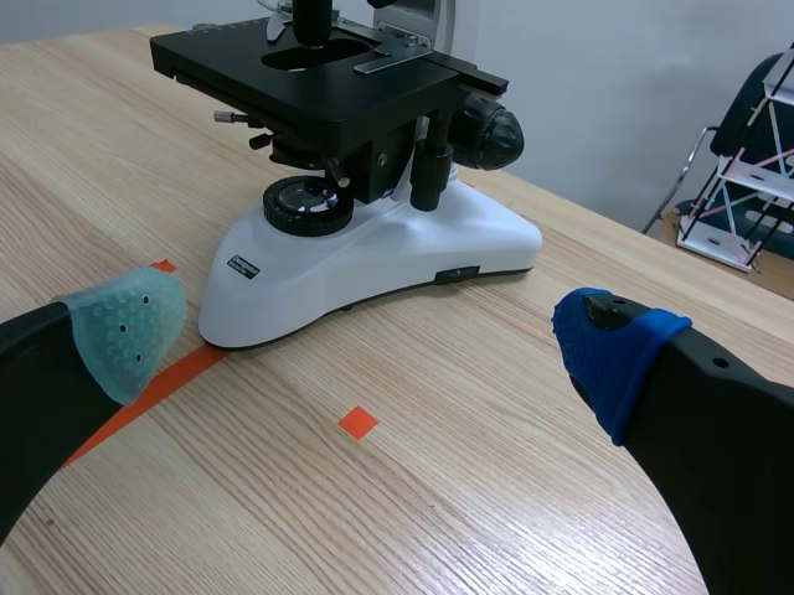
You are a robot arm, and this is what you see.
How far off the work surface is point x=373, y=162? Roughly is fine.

12cm

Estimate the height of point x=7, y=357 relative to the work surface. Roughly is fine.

21cm

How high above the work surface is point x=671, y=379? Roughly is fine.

22cm

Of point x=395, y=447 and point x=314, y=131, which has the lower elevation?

Point x=395, y=447

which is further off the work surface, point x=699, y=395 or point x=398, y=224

Point x=699, y=395

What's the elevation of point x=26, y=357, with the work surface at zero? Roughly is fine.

21cm

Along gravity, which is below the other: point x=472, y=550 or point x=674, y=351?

Point x=472, y=550

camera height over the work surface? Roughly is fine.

28cm

